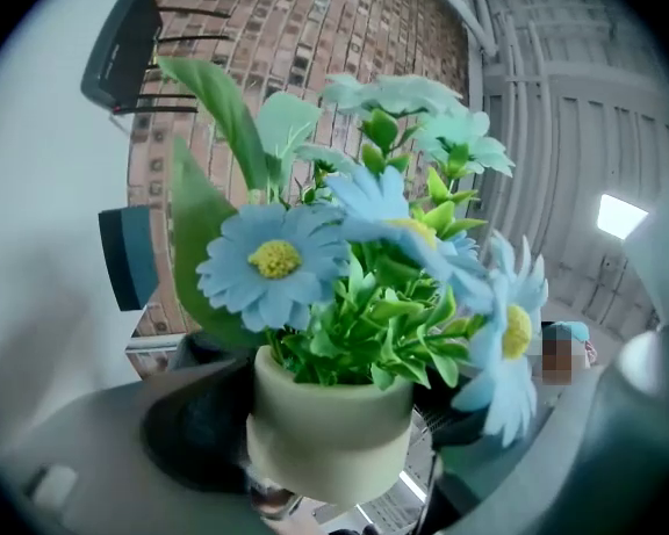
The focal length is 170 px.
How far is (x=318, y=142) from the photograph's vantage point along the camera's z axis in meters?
0.509

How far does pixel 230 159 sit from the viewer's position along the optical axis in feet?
1.336

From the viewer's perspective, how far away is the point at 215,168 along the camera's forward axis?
1.299 ft

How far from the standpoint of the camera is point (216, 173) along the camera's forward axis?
40.3cm

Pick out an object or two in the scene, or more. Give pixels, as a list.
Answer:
- pot (329, 428)
- flowers (346, 261)

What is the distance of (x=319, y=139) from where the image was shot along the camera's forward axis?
1.664 ft

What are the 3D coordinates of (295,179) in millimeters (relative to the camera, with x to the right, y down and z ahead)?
(-120, -275, 509)

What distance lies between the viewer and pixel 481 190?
1.313 m

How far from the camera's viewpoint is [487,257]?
102.4cm

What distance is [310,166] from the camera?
53.1 centimetres
